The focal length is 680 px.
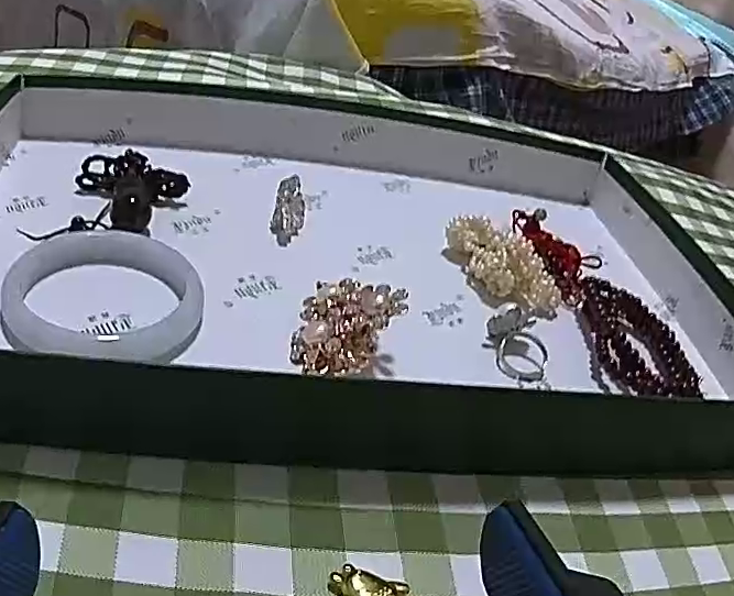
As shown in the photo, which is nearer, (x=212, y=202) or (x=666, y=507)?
(x=666, y=507)

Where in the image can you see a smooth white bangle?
(103, 299)

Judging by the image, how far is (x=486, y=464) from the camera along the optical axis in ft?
0.648

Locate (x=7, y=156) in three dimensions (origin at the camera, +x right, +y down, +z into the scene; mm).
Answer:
(-170, -71, 288)

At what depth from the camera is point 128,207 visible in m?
0.253

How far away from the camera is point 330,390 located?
6.55 inches

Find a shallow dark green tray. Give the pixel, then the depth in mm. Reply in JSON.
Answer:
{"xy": [318, 415], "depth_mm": 172}

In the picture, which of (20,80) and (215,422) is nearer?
(215,422)

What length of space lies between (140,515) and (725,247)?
0.411 metres

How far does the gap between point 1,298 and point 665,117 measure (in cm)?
135.2

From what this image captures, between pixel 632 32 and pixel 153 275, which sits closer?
pixel 153 275

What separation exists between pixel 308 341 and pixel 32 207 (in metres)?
0.138

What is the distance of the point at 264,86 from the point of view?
1.405 ft

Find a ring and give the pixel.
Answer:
(522,354)

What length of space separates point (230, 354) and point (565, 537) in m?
0.120

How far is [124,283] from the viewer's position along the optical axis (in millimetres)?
232

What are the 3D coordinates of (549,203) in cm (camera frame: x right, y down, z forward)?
(10.6, -5.4, 37.9)

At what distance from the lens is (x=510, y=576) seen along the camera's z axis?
105mm

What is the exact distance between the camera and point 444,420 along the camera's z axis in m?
0.180

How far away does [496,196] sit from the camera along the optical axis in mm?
368
